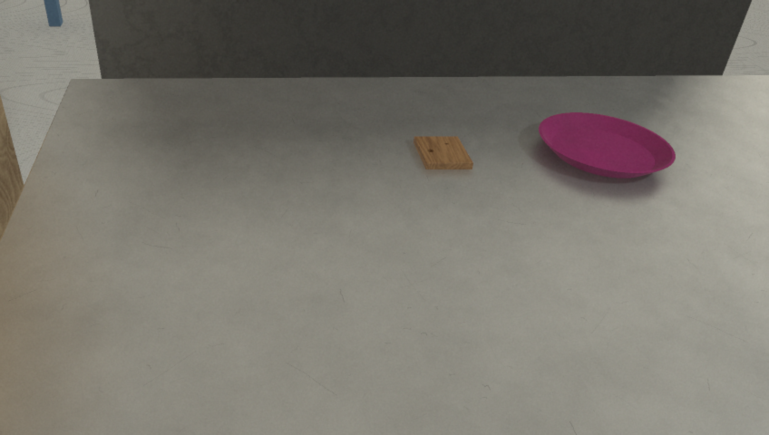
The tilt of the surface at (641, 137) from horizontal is 41 deg.
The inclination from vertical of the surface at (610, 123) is 48 deg.
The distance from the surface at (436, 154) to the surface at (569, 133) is 19.5 cm.
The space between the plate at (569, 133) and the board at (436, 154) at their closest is 9.3 cm.
